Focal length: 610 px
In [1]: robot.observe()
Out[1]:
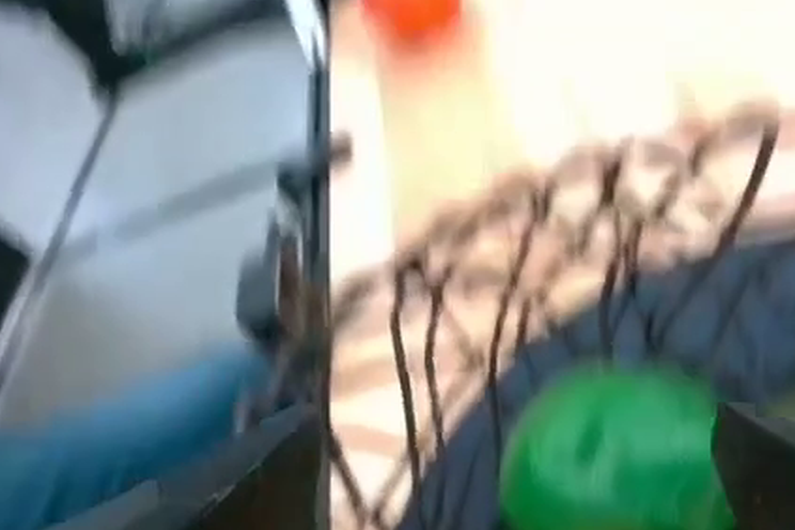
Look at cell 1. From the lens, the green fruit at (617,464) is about 17.0cm away.
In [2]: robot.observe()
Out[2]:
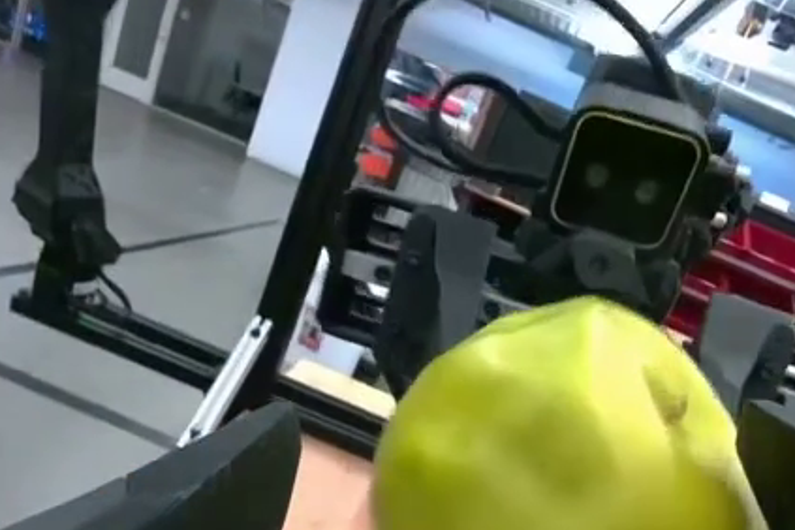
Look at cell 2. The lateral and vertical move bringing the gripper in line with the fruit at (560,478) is 0.5cm right and 0.0cm down.
